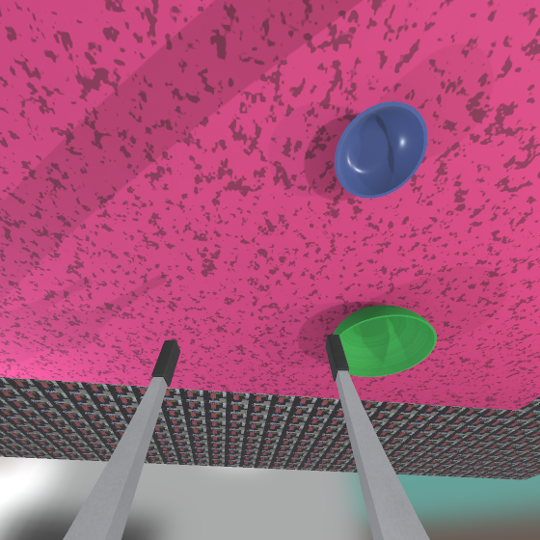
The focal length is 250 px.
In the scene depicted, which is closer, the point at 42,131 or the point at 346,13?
the point at 346,13

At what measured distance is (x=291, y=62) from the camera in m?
0.21

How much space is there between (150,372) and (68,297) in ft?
0.70

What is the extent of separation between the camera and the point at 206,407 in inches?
98.56

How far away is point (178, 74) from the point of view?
8.36 inches

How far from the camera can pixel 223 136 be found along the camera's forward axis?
24.1 cm

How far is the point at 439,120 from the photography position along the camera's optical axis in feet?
0.76

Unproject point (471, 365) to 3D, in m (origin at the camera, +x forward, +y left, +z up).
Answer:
(0.477, -0.382, -0.182)

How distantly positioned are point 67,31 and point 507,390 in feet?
2.83

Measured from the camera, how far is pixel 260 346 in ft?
1.46

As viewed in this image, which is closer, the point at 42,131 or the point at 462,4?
the point at 462,4

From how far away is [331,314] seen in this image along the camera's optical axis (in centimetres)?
39.3

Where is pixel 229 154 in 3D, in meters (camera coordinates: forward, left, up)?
(0.251, 0.041, 0.115)

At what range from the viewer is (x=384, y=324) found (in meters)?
0.40

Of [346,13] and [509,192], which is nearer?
[346,13]

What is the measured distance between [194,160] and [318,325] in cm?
29.7

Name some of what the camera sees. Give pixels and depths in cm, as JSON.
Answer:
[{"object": "bowl", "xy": [381, 149], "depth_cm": 24.4}]

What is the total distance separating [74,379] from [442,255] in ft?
2.28
